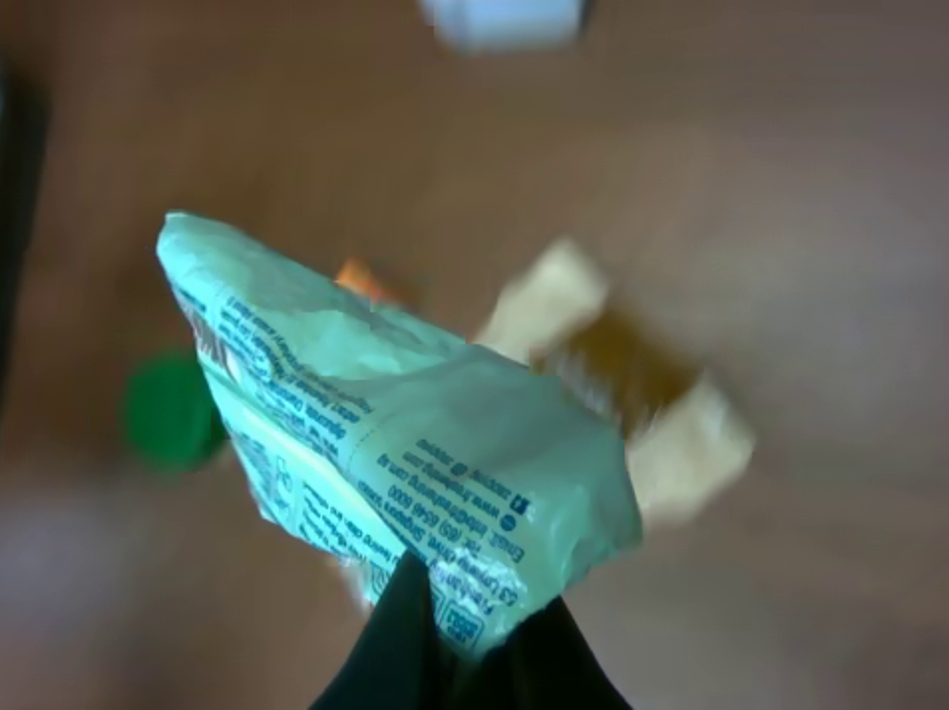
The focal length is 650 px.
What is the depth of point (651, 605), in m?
0.35
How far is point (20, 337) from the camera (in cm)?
52.6
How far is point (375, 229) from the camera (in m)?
0.42
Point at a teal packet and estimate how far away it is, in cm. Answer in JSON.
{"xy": [428, 452], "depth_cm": 8.7}
